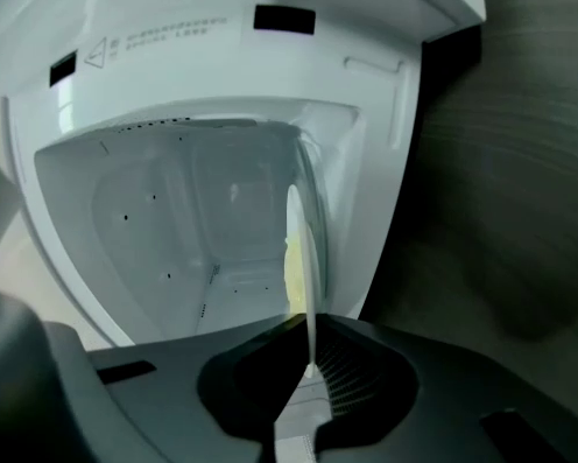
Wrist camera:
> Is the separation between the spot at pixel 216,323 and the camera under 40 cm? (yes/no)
yes
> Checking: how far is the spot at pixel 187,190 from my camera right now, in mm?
307 mm
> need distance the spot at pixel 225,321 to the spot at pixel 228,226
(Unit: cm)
18.3 cm
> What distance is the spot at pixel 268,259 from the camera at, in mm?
407 mm
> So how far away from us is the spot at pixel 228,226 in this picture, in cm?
36.3 cm
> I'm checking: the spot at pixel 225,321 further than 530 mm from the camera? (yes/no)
no
